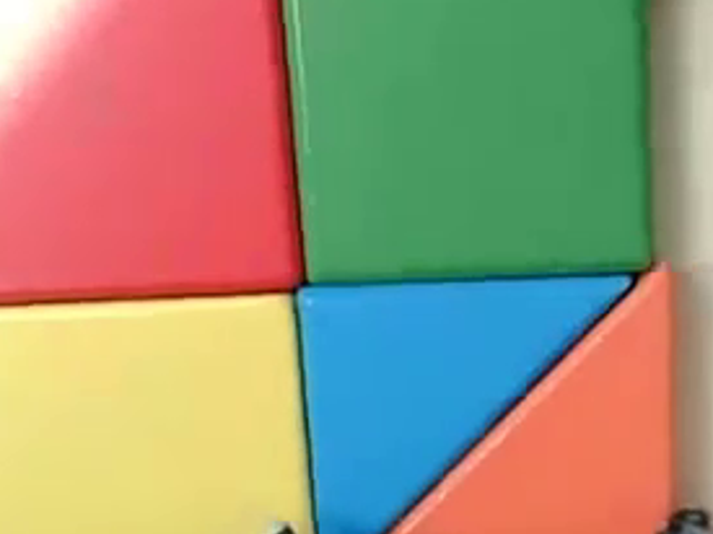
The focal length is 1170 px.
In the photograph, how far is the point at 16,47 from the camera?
12.5 cm

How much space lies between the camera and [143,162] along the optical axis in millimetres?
125

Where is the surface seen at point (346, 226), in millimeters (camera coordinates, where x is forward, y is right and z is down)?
(122, -1, -4)

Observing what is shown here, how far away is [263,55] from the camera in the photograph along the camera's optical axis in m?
0.122

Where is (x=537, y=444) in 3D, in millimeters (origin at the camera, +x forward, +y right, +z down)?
(122, 19, 19)

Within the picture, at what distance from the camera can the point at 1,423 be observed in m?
0.132

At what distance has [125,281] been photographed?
0.416 ft

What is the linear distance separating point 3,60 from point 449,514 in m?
0.067

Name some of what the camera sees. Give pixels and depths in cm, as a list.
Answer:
- yellow triangle (79,475): 13.2 cm
- green square (470,92): 11.9 cm
- red triangle (130,138): 12.5 cm
- small blue triangle (413,397): 12.3 cm

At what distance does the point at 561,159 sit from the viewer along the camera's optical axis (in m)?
0.119

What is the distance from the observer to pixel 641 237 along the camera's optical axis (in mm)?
119

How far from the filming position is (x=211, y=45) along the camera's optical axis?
0.123 meters

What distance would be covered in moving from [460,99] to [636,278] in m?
0.026
